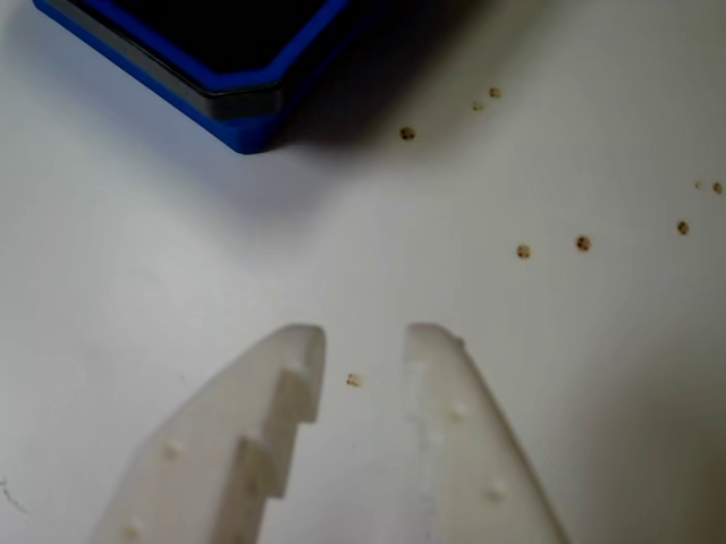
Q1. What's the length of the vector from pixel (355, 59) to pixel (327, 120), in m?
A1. about 0.067 metres

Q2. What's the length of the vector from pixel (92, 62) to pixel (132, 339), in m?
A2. about 0.233 metres

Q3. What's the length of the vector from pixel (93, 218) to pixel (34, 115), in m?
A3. about 0.107 metres

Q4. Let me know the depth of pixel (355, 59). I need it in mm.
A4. about 245 millimetres

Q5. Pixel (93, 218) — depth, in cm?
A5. about 20.4 centimetres

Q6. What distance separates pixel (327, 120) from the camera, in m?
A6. about 0.233 metres

